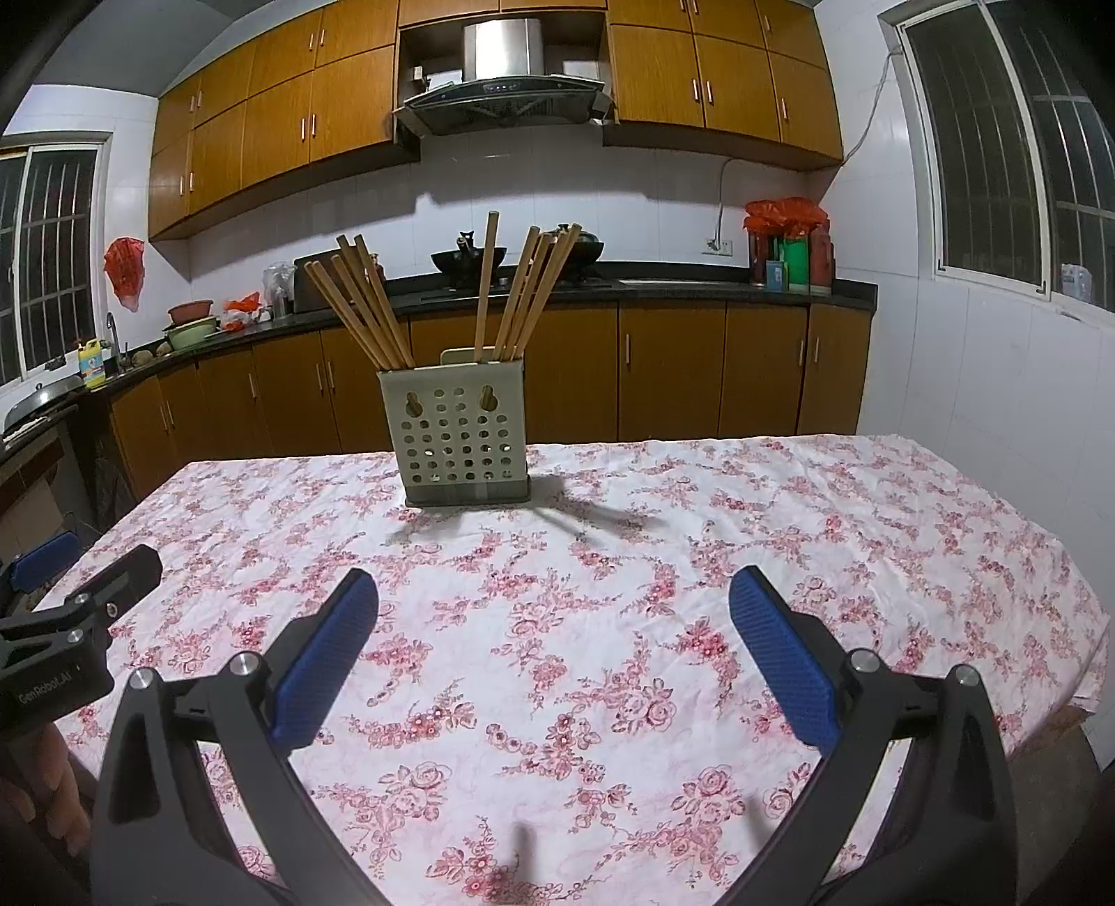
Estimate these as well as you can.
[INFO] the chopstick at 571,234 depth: 29.1 cm.
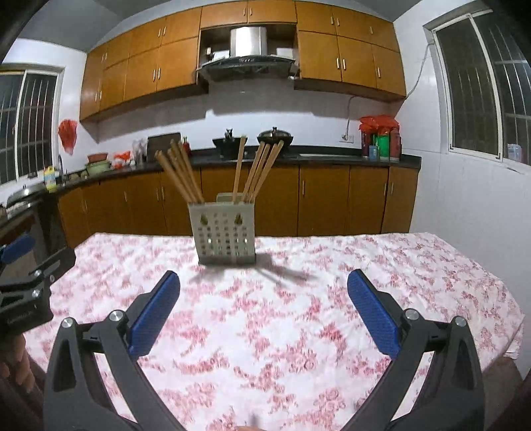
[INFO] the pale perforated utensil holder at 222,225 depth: 40.4 cm.
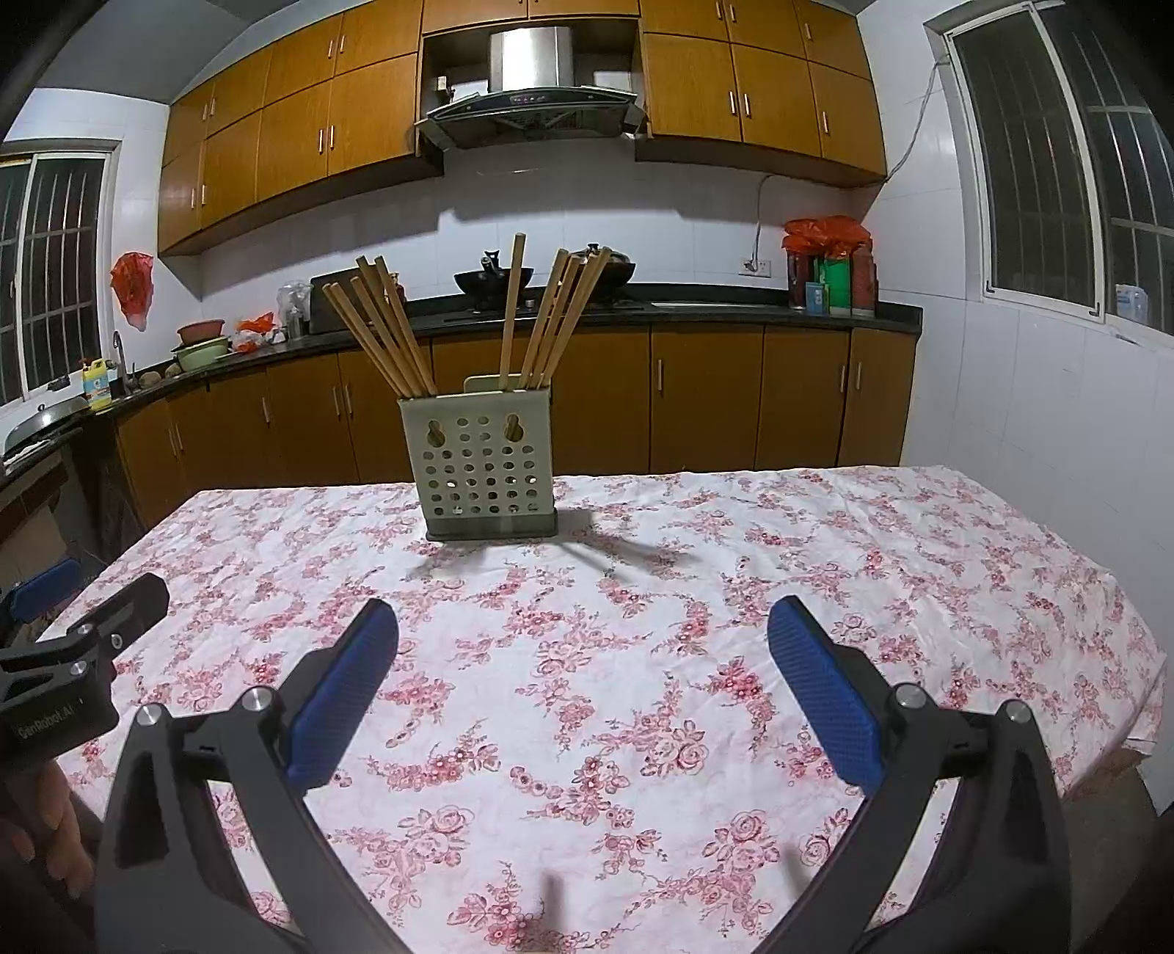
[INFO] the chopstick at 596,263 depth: 29.8 cm.
